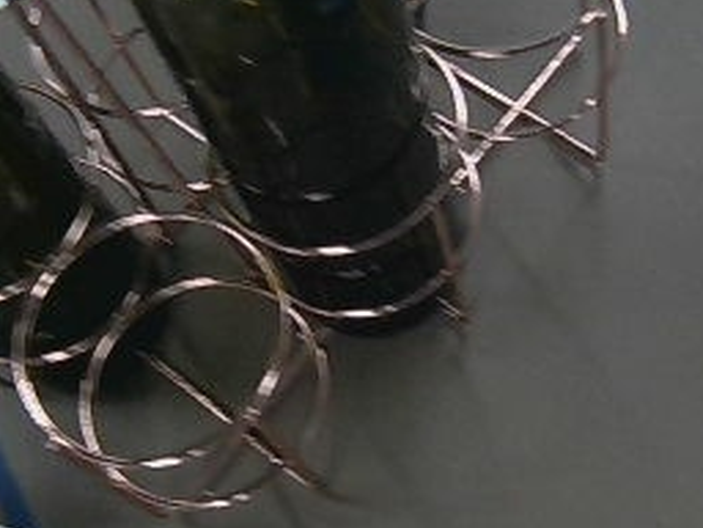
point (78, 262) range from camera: 17 inches.
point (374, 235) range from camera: 16 inches.
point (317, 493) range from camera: 18 inches.
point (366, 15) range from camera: 13 inches.
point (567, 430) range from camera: 18 inches.
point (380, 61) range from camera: 14 inches.
